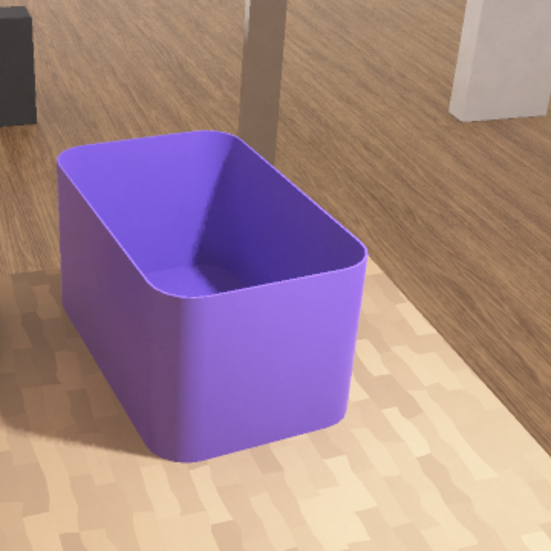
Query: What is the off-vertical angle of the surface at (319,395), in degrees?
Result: 0°
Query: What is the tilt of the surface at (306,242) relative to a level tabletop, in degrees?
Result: 90°
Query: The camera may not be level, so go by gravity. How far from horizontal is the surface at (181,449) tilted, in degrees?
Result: 90°
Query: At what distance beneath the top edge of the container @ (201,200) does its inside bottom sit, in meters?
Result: 0.175 meters
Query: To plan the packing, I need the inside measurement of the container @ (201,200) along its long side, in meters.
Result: 0.336 meters
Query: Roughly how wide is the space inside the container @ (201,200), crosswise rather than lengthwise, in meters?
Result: 0.209 meters
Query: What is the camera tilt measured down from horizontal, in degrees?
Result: 30°
